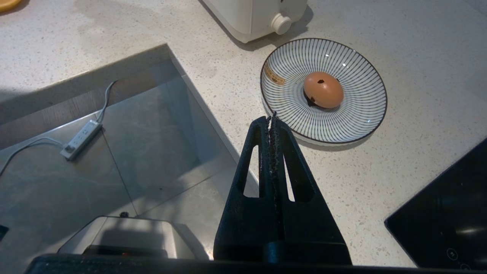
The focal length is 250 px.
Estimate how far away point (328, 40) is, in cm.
38.1
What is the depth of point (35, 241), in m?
0.98
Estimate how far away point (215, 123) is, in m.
0.36
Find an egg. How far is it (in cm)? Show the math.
Position in the image: (323, 90)
Endpoints: (303, 90), (342, 90)
Size in pixels = 342 - 303 = 39 px
Actual size ≈ 5.2 cm
Depth = focal length · actual size / size in pixels = 250 · 5.2 / 39 = 33.3 cm
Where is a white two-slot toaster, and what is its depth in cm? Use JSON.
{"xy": [258, 15], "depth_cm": 34.3}
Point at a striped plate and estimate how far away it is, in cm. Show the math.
Position in the image: (357, 121)
Endpoints: (260, 81), (386, 100)
Size in pixels = √((386 - 260)² + (100 - 81)²) = 127 px
Actual size ≈ 18.1 cm
Depth = focal length · actual size / size in pixels = 250 · 18.1 / 127 = 35.6 cm
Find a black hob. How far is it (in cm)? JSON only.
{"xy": [445, 224], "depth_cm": 29.1}
